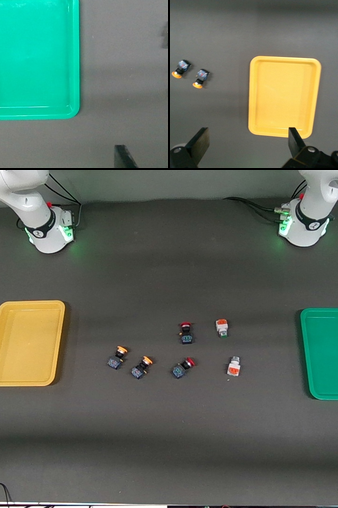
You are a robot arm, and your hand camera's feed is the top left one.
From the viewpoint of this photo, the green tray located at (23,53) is 0.548 m away.
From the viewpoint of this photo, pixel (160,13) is 0.547 m away.
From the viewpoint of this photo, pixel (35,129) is 0.620 m away.
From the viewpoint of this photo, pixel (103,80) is 0.589 m away.
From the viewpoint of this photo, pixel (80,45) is 0.555 m away.
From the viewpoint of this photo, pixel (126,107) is 0.619 m away.
